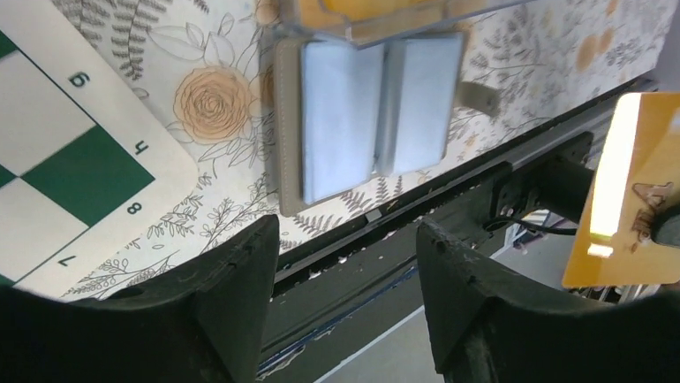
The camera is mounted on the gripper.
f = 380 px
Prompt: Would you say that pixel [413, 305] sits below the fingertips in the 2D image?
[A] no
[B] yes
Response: B

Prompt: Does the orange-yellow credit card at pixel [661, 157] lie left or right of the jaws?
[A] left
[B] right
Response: B

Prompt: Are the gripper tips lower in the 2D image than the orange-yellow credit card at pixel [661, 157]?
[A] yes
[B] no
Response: A

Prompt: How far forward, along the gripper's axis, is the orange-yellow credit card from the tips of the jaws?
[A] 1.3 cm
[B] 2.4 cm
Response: A

